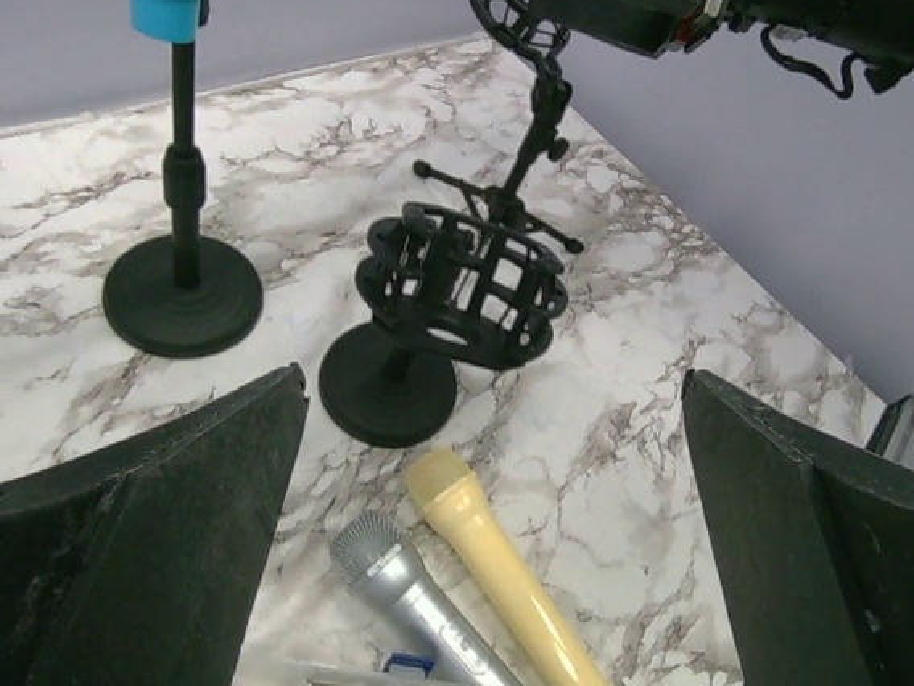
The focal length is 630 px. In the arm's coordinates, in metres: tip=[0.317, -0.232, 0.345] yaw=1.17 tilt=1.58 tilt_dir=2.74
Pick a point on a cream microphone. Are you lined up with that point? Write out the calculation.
Cream microphone: at (444, 488)
Spot straight below the gripper: (314, 664)
Offset right in the image ≈ 0.060 m
Offset up in the image ≈ 0.102 m
Image right, in the arm's axes = (cos(yaw), sin(yaw)) = (cos(1.17), sin(1.17)) = (0.390, 0.921)
Image up, in the arm's axes = (-sin(yaw), cos(yaw)) = (-0.921, 0.390)
Move = offset right · image right + offset up · image up = 0.060 · (0.390, 0.921) + 0.102 · (-0.921, 0.390) = (-0.071, 0.095) m
Goal = tip + move = (0.317, -0.232) + (-0.071, 0.095) = (0.246, -0.137) m
Distance to move = √((-0.071)² + 0.095²) = 0.119 m
Lined up (within 0.02 m)? 0.119 ≥ 0.02, so no
